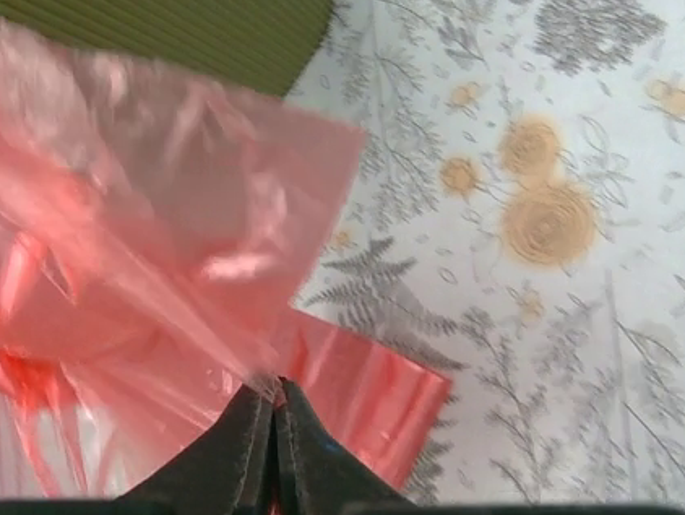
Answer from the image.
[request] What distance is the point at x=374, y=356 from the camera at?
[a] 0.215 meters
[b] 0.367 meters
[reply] b
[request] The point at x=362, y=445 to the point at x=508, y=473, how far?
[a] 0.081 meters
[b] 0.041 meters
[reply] a
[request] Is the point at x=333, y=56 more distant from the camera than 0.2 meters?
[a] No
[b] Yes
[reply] b
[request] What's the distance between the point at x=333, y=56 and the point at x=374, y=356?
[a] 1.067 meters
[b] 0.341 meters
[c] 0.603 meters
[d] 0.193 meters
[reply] d
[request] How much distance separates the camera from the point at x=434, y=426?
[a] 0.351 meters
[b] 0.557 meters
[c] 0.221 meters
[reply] a
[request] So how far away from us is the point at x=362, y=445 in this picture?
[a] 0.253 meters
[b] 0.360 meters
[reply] b
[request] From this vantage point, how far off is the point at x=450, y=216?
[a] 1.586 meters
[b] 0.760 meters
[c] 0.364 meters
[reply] c
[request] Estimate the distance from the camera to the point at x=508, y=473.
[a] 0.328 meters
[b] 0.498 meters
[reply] a
